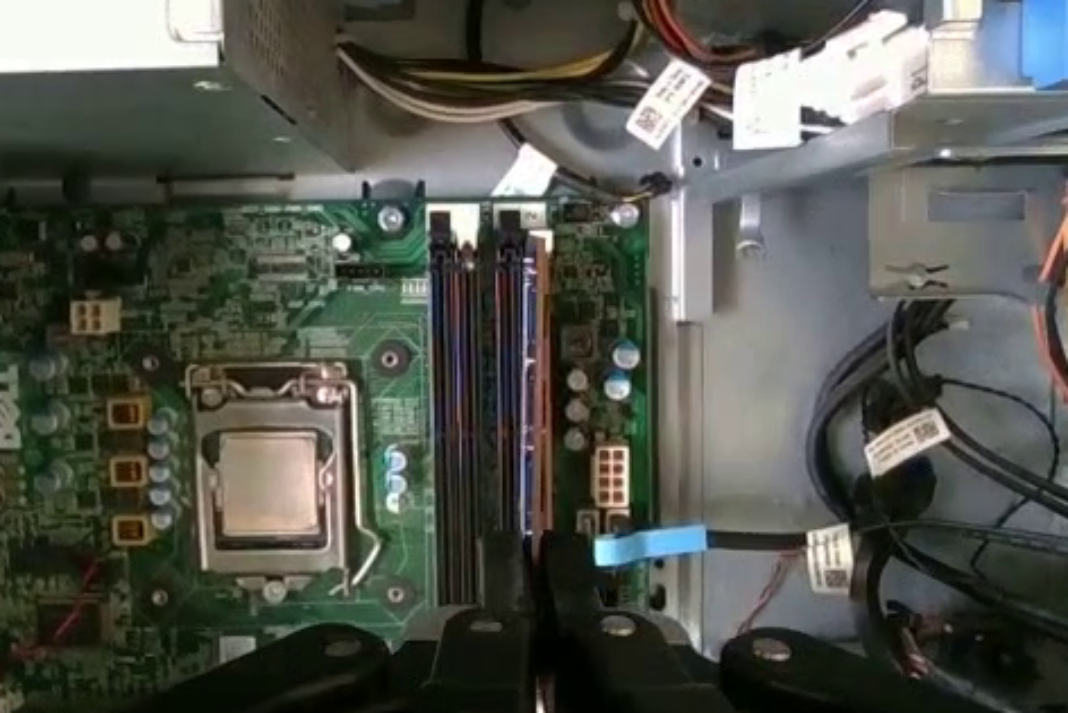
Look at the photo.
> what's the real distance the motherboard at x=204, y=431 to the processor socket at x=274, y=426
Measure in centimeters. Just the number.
2.2
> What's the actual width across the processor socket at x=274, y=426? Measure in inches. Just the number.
1.9
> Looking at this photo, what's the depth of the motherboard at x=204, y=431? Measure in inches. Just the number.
10.8
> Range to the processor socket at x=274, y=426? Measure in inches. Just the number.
10.9
